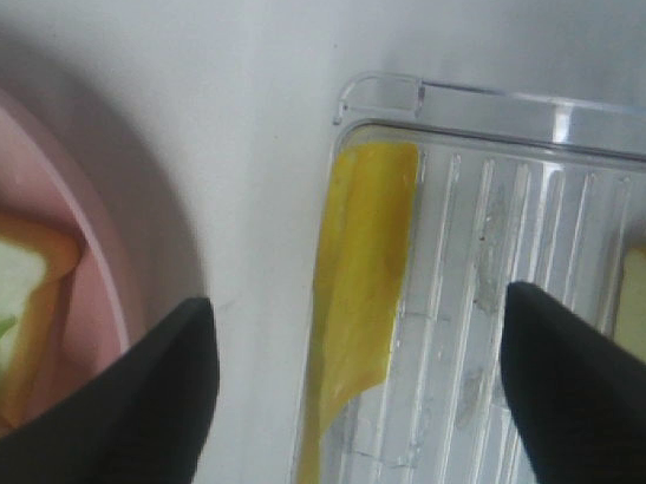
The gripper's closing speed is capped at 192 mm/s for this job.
How far is the point at (360,260) beyond where the jaws currently end, along the gripper axis (inches)? Answer in JSON.

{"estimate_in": 2.5}

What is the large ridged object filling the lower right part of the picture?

It is a clear plastic tray or container.

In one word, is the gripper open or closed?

Open

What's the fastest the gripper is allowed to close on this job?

192 mm/s

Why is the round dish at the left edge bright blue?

It isn't blue; it's pink.

